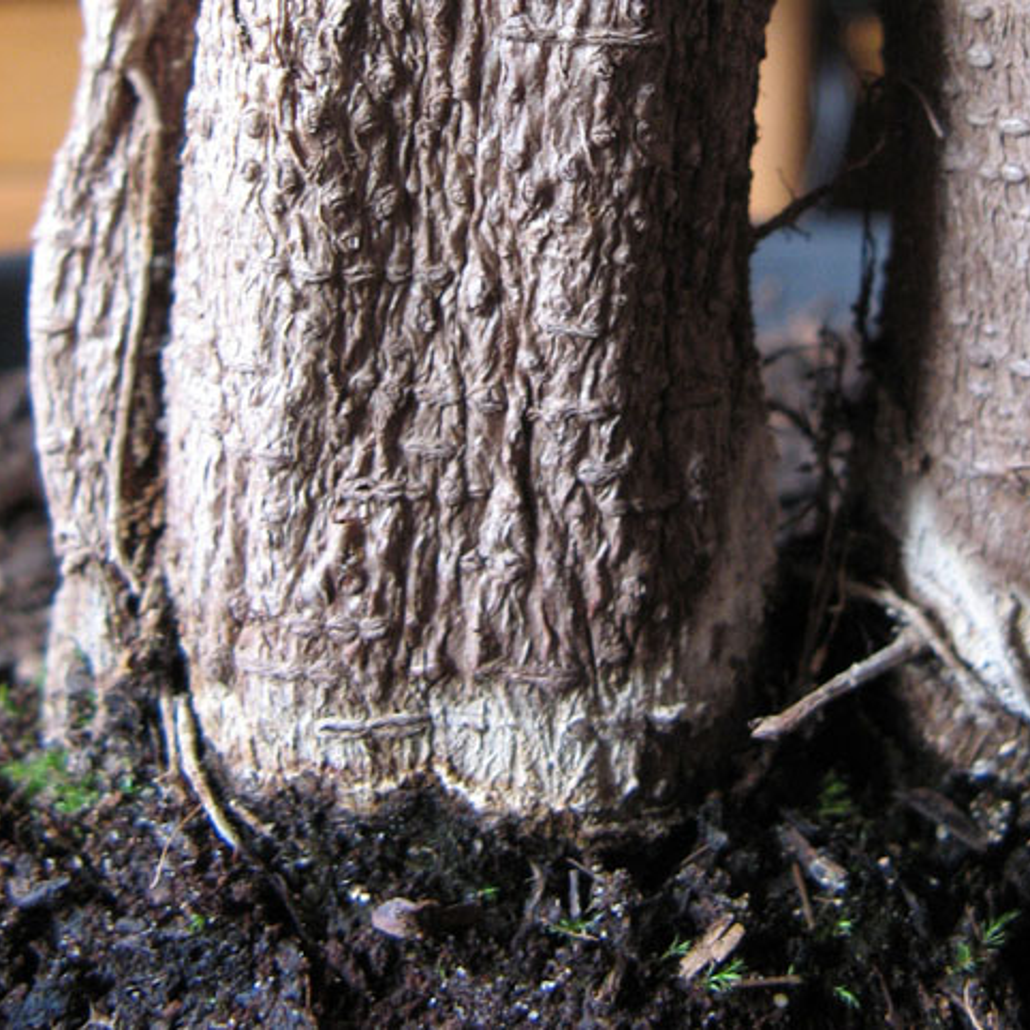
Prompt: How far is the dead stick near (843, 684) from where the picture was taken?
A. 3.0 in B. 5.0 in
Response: B. 5.0 in

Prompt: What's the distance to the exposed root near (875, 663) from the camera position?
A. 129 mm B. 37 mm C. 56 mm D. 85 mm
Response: A. 129 mm

